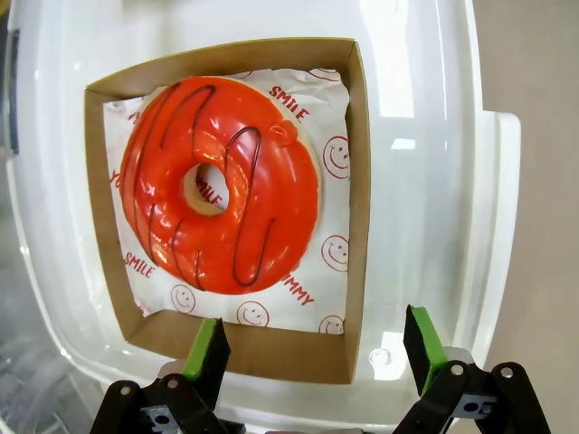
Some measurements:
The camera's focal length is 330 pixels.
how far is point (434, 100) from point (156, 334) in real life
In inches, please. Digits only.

7.3

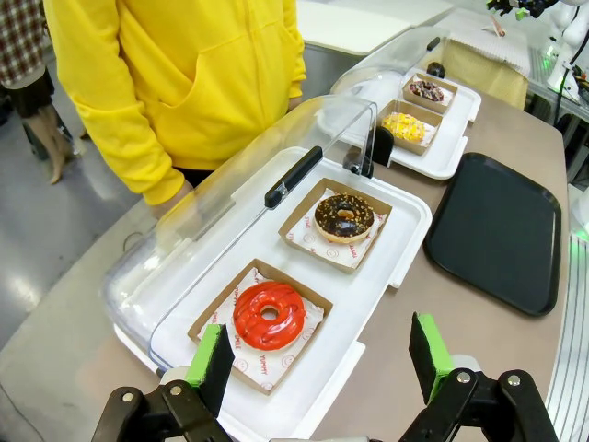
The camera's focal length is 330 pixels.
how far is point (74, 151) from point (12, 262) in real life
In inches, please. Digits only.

41.2

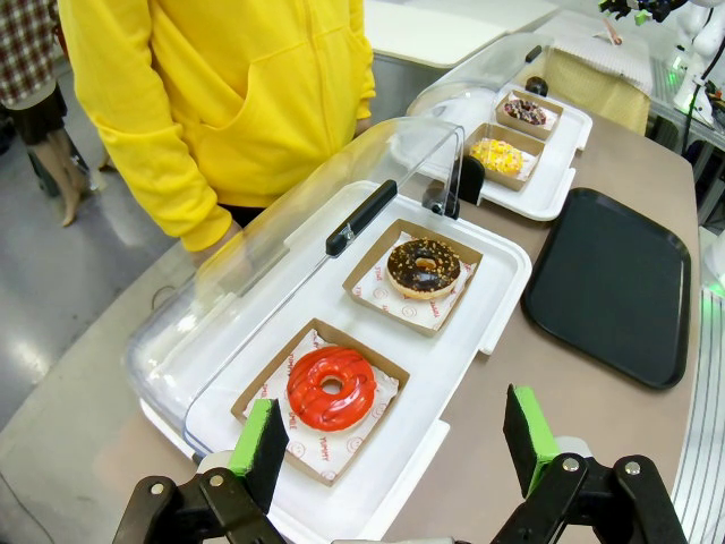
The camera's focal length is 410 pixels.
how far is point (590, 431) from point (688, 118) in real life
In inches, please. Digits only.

46.7

